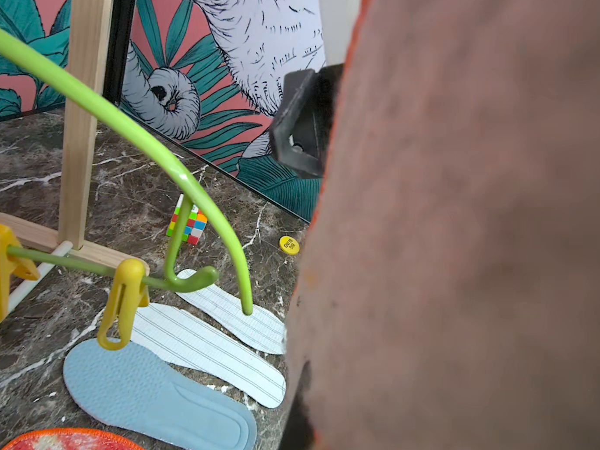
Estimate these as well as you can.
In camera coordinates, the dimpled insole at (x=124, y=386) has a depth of 35.0cm.
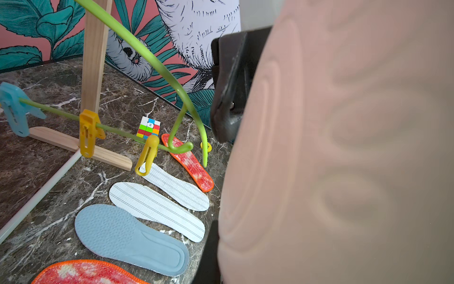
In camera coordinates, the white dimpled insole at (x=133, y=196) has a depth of 39.1cm.
